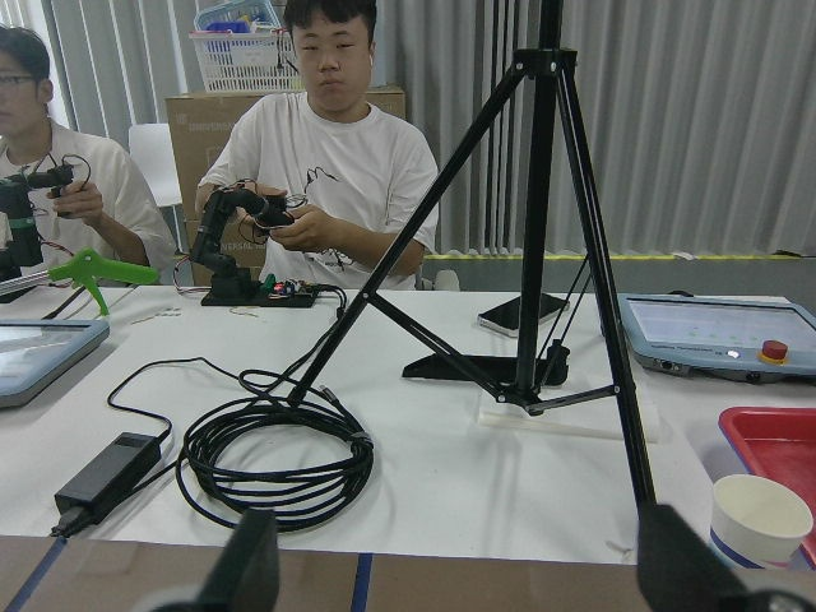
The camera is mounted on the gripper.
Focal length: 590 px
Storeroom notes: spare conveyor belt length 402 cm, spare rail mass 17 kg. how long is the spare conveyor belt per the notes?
The spare conveyor belt is 402 cm long.
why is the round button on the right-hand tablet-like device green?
It's red, not green.
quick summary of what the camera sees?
Two people in light-coloured tops sit at a white table handling small black robot arms, with a black tripod, a coiled black cable and other gear in front of them.
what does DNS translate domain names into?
IP addresses
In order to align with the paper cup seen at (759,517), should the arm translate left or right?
right
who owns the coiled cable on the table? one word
Unknown
